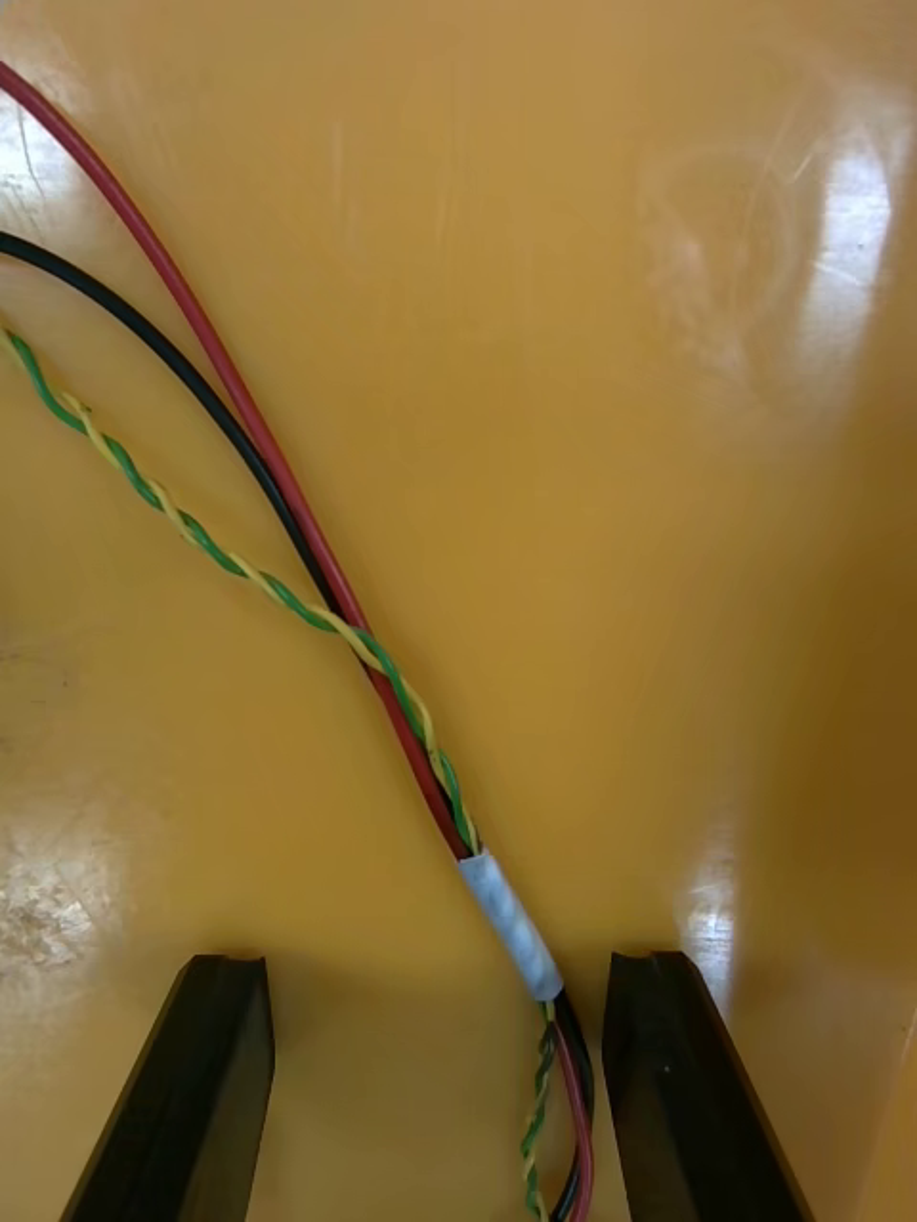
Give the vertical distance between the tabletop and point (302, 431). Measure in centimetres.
0.0
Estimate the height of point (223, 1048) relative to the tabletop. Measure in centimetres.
1.6
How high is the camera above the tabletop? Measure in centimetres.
8.4
